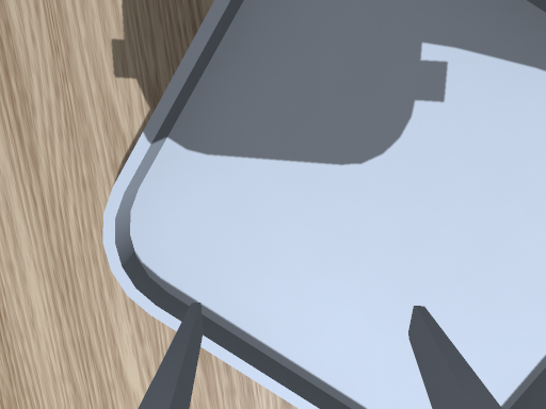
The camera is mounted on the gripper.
the surface at x=45, y=249 sideways correction (cm; count right as positive) = -12
the surface at x=481, y=18 sideways correction (cm; positive means right) = +8
the surface at x=77, y=187 sideways correction (cm; count right as positive) = -10
